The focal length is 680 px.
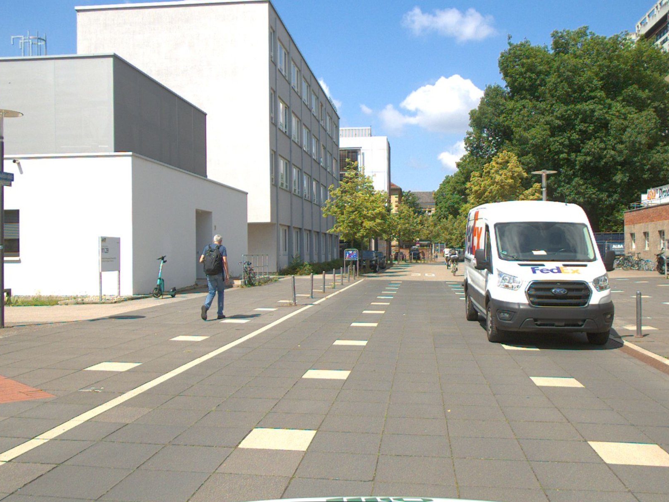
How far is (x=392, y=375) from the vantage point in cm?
828

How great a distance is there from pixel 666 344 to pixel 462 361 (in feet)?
12.8

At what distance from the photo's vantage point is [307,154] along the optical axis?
178 ft

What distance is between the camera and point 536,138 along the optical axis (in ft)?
180

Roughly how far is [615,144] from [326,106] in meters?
26.7

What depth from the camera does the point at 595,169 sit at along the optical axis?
57.2 metres

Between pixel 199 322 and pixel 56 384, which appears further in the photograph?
pixel 199 322

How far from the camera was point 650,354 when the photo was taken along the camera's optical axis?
33.2ft

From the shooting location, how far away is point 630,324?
13.8m

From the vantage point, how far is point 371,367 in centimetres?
884

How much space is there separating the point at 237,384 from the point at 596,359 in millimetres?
5269

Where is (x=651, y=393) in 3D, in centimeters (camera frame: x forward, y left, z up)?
(725, -342, -147)

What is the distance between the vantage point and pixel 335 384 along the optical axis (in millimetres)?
7646

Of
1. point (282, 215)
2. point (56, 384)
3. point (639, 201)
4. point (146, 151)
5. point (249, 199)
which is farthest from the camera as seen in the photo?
point (639, 201)

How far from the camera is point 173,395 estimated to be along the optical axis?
7082mm

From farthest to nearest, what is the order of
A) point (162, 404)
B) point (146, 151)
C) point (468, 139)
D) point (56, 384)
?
point (468, 139) → point (146, 151) → point (56, 384) → point (162, 404)

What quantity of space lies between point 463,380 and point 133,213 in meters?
16.2

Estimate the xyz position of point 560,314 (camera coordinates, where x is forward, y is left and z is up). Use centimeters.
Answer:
(1072, -361, -96)

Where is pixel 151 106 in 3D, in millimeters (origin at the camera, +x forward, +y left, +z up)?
(27324, 7383, 5550)

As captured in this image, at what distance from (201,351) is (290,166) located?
37.7 metres

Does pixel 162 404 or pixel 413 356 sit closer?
pixel 162 404

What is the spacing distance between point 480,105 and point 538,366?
5851cm
